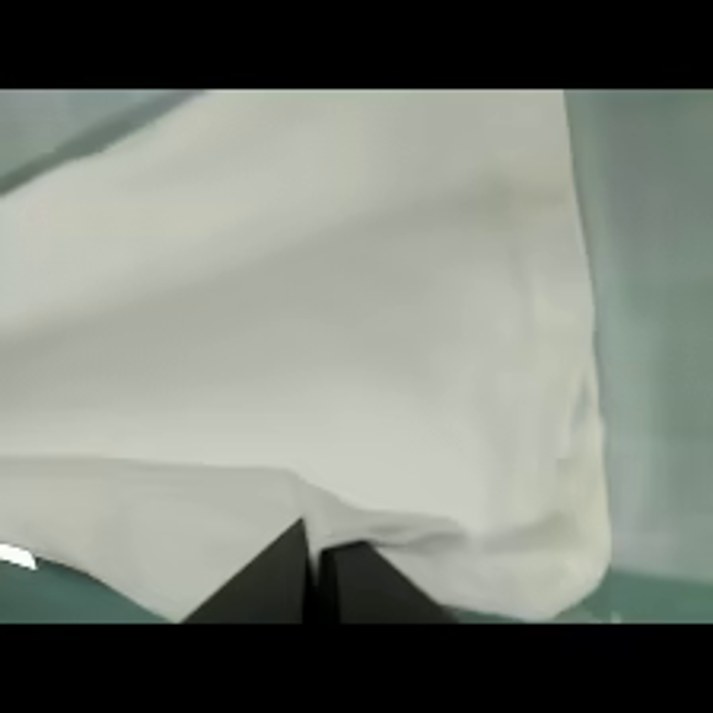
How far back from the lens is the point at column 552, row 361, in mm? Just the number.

230

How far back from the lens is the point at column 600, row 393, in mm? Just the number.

223

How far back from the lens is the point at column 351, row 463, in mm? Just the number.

274

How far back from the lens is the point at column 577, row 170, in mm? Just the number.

210

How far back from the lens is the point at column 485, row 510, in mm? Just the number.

253

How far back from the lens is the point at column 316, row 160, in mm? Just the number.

256

